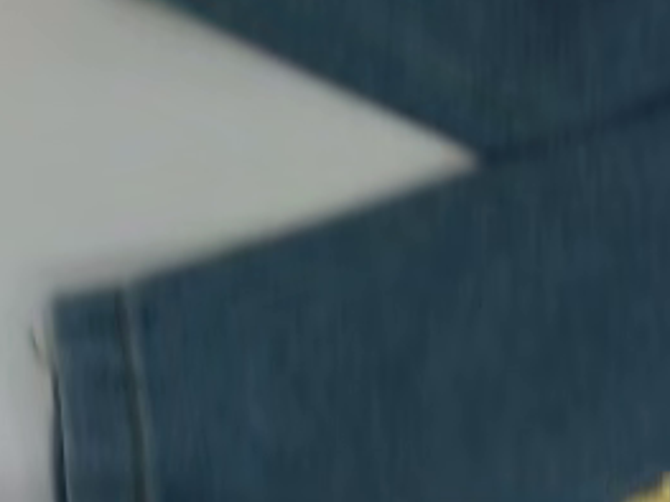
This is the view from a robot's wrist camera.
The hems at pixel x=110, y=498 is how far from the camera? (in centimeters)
33.0 cm.
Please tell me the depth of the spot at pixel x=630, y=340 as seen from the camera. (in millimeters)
360 mm.
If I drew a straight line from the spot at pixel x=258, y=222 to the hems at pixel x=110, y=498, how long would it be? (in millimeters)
71 mm.
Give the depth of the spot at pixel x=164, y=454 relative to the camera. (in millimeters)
335 mm.
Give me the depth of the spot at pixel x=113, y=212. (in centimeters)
34.9 cm.
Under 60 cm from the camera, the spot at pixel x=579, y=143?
Yes.
